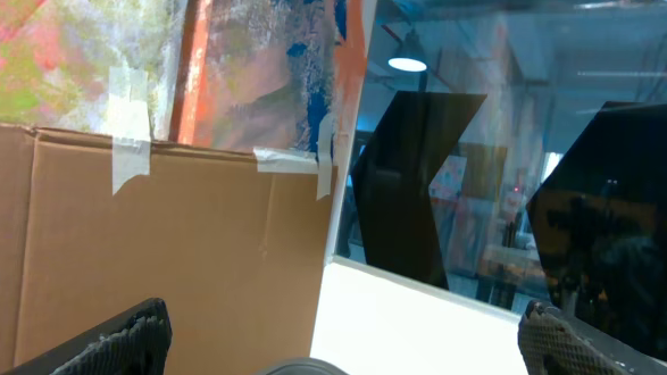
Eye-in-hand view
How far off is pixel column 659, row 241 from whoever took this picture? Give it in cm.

59.6 centimeters

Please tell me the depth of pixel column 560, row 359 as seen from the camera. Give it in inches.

3.0 inches

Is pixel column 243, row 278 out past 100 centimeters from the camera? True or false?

False

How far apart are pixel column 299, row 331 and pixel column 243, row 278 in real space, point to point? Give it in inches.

10.0 inches

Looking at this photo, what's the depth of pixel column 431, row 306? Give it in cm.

77.2 centimeters

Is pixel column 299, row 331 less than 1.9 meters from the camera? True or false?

True

